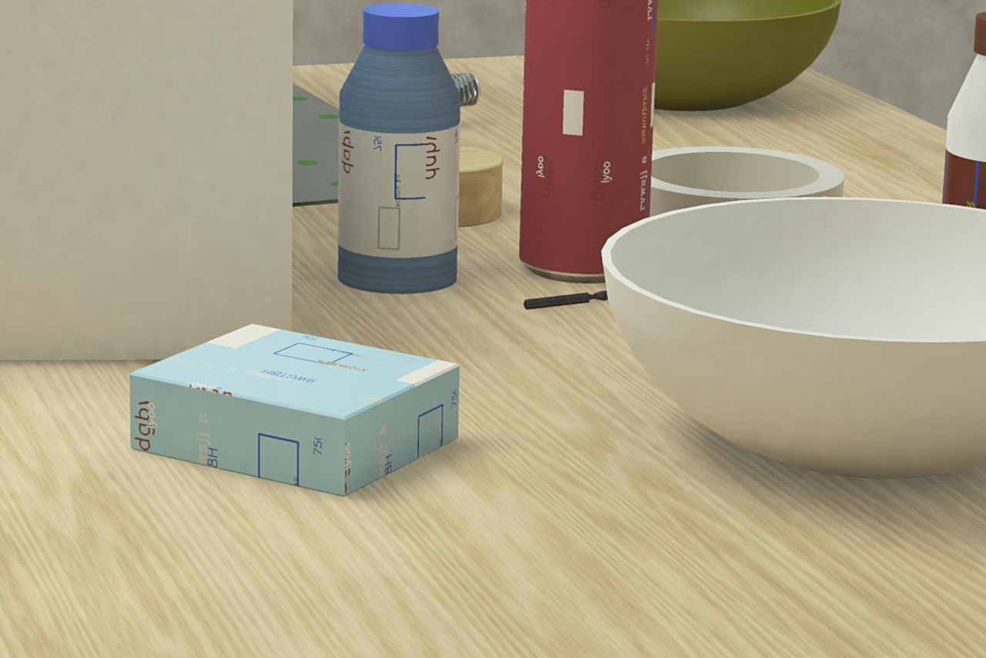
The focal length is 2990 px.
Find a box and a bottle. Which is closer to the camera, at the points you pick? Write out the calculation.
Box: at (295, 408), depth ≈ 95.7 cm
Bottle: at (399, 157), depth ≈ 117.1 cm
Compare the depths: 95.7 < 117.1
Closer: box
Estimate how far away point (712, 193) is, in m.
1.259
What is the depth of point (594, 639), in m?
0.846
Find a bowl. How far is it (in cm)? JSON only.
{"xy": [817, 289], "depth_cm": 108.9}
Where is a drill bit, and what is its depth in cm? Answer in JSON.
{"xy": [564, 300], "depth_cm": 117.4}
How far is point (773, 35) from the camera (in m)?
1.485
